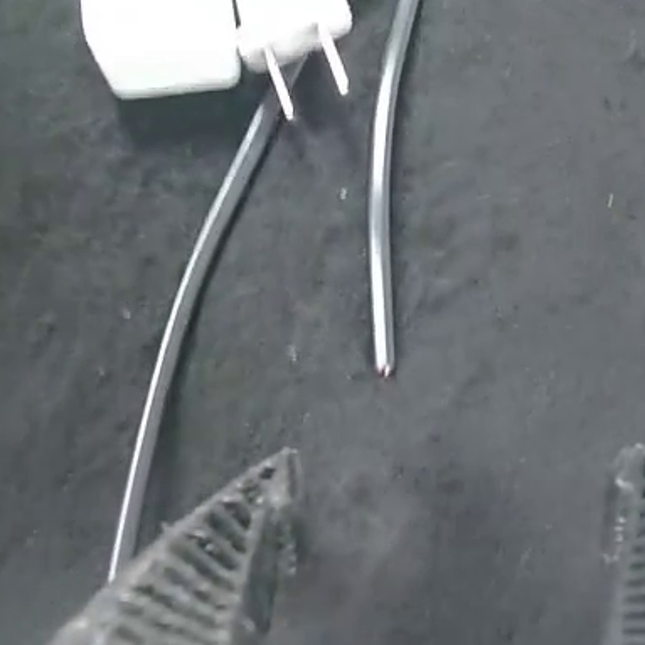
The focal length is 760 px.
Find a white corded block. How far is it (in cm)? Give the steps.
Position in the image: (160, 39)
Endpoints: (89, 41), (236, 28)
Span in the image = √((236 - 89)² + (41 - 28)²) = 148 px
True span ≈ 3.0 cm
Depth = focal length × true span / span in the image = 760 × 3.0 / 148 = 15.4 cm
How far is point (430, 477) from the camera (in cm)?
16.5
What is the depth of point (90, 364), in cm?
16.2
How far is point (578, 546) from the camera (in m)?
0.17
